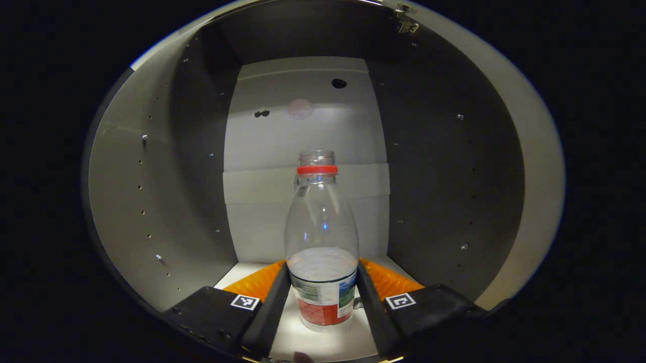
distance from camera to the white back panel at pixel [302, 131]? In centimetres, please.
The white back panel at pixel [302, 131] sits 28.9 centimetres from the camera.
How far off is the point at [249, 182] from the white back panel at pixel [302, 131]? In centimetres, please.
The distance from the white back panel at pixel [302, 131] to the point at [249, 182] is 14.6 centimetres.
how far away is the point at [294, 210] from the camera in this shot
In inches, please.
The camera sees the point at [294, 210] at a depth of 4.5 inches.
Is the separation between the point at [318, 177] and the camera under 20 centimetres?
Yes.
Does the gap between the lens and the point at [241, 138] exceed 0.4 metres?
No.
